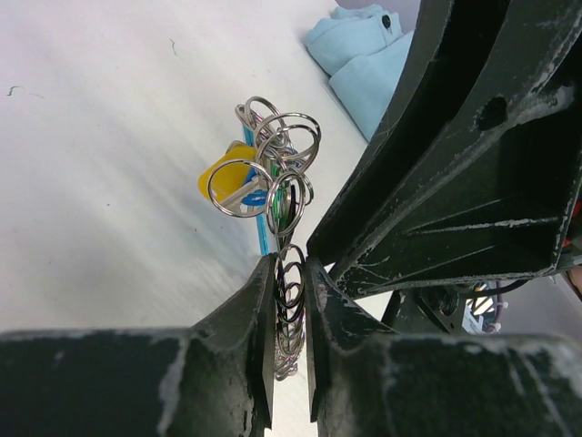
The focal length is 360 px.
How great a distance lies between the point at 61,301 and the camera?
0.605 ft

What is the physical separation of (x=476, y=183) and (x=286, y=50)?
35.9 centimetres

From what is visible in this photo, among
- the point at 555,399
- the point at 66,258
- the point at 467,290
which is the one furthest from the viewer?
the point at 467,290

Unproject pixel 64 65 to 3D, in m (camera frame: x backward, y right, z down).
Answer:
(-0.239, -0.158, -0.104)

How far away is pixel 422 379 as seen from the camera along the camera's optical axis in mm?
31

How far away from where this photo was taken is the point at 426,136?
0.417 ft

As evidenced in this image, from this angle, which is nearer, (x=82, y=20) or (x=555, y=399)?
(x=555, y=399)

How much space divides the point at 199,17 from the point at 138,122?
155 mm

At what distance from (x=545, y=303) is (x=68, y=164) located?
695mm

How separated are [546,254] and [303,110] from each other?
307 mm

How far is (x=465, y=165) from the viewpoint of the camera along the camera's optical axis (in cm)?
10.0

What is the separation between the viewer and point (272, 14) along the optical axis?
0.430m

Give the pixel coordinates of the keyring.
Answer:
[278, 186]

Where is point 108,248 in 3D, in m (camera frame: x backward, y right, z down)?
(-0.209, -0.112, 0.018)

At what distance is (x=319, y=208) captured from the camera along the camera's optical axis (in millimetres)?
339

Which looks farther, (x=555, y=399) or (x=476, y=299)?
(x=476, y=299)

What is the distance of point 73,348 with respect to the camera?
0.107 ft

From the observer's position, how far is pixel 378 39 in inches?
19.36
